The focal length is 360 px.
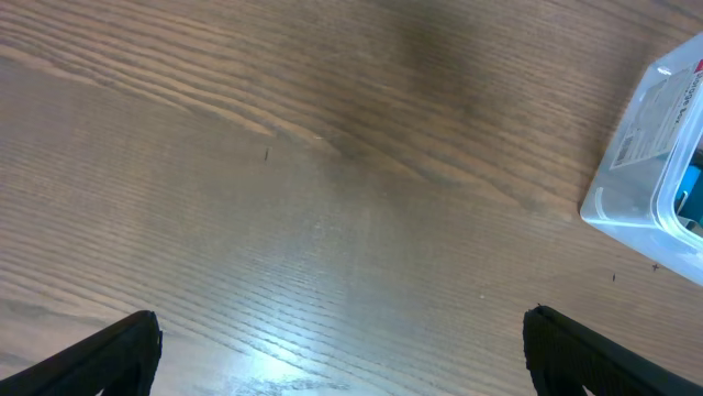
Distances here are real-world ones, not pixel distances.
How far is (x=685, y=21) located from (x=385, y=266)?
35.6 cm

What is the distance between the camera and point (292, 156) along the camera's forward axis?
307mm

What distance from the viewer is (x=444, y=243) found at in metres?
0.305

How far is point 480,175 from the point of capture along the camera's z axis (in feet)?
1.017

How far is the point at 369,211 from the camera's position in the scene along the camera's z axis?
1.001ft

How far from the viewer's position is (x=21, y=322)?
0.290m

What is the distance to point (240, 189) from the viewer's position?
0.996ft

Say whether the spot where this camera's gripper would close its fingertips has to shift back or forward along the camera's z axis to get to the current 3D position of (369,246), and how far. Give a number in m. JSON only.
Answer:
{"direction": "forward", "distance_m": 0.208}

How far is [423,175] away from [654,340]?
0.243 meters

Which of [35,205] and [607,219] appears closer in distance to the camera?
[607,219]

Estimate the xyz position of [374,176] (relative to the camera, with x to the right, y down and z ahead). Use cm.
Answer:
(1.7, -1.9, 30.7)

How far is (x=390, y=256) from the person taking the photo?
303 millimetres

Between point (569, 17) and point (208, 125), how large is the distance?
13.39 inches

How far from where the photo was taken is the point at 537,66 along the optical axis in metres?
0.319

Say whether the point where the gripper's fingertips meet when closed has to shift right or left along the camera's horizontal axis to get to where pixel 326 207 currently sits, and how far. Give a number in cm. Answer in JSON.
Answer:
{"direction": "left", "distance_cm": 2.2}

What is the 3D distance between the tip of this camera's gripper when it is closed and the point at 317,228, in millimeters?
210

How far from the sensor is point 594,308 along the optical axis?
0.997 ft

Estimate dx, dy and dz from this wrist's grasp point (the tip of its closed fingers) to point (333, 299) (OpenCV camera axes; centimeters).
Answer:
(-1.6, 5.0, 20.3)

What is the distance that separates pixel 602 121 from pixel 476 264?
173 millimetres

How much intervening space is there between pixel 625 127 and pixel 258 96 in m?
0.315

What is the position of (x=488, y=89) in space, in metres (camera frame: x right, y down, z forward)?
(0.119, -0.097, 0.316)

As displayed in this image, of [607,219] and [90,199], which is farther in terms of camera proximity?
[90,199]

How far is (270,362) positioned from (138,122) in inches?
9.16

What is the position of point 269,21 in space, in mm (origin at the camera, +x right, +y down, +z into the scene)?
(-75, -158, 316)
